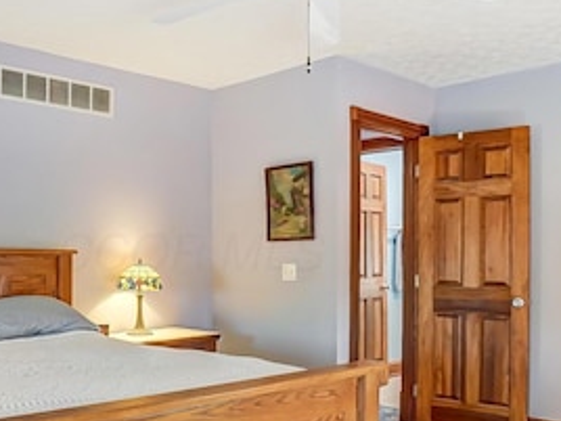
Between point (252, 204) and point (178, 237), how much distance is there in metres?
0.60

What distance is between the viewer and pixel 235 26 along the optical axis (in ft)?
12.4

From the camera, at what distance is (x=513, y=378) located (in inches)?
179

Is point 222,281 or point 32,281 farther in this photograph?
point 222,281

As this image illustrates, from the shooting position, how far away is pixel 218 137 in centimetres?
516

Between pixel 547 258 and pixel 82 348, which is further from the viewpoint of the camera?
pixel 547 258

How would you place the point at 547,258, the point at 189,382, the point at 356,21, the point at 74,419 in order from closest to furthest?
the point at 74,419, the point at 189,382, the point at 356,21, the point at 547,258

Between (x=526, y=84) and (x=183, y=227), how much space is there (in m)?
2.55

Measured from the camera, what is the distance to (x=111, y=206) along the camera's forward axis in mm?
4504

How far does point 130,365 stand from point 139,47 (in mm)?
2274

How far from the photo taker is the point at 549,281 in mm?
4650

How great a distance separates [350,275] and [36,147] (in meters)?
2.18

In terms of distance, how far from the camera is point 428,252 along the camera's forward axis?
497 centimetres

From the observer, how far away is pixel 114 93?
4.57m

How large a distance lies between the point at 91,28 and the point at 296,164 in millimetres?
1612

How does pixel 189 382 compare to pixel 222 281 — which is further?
pixel 222 281

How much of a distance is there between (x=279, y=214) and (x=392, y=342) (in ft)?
9.16

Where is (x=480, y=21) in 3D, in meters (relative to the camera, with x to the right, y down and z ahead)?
(1.04, -1.00, 3.82)

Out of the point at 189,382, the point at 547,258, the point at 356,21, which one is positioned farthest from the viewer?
the point at 547,258

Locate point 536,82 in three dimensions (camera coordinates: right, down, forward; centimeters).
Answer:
(167, -83, 477)

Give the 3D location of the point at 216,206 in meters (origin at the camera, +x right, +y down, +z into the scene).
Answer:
(-0.51, -0.03, 5.13)

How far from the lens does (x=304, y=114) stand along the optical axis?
4.59 metres

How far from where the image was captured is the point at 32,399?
185 cm
